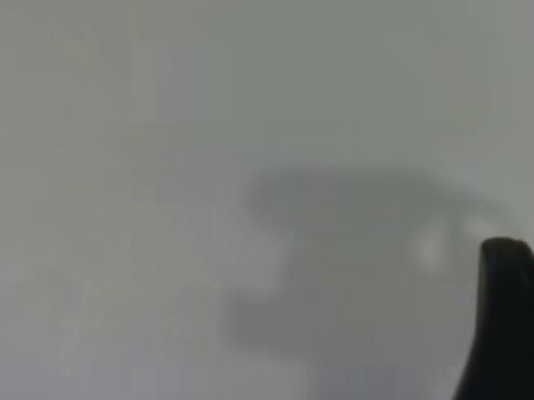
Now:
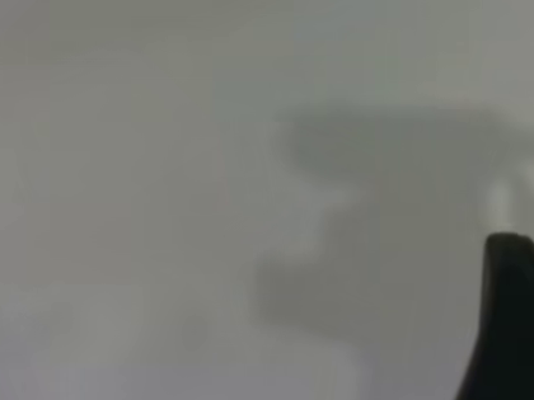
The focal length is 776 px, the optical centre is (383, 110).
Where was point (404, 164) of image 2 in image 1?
[495, 100]
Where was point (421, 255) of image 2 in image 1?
[494, 174]
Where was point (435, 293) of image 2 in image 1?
[500, 206]
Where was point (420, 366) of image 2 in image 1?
[477, 260]
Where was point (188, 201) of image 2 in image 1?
[317, 94]
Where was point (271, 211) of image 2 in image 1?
[381, 115]
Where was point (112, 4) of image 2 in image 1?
out of view
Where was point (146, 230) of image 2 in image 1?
[280, 110]
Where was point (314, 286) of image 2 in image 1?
[404, 181]
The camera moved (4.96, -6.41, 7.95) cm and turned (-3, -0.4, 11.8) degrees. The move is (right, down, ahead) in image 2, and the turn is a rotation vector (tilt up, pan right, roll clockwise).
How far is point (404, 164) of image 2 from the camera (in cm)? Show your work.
Match in image 1: (495, 100)
Lens distortion: small
Without the rotation = (495, 100) rotated by (3, 0.4, -11.8) degrees = (492, 36)
Parallax in y = 36 - 164 = -128 px
Pixels from centre = 36 - 110 = -74 px
Depth = (focal length * move down - pixels from centre * move ahead) / parallax = (776 * (-6.41) - (-74) * 7.95) / (-128) = (-4974.16 - (-588.3)) / (-128) = -4385.86 / (-128) = 34.3 cm
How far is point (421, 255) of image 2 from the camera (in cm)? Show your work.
Match in image 1: (494, 174)
Lens distortion: small
Without the rotation = (494, 174) rotated by (3, 0.4, -11.8) degrees = (506, 109)
Parallax in y = 109 - 255 = -146 px
Pixels from centre = 109 - 110 = -1 px
Depth = (focal length * move down - pixels from centre * move ahead) / parallax = (776 * (-6.41) - (-1) * 7.95) / (-146) = (-4974.16 - (-7.95)) / (-146) = -4966.21 / (-146) = 34.0 cm
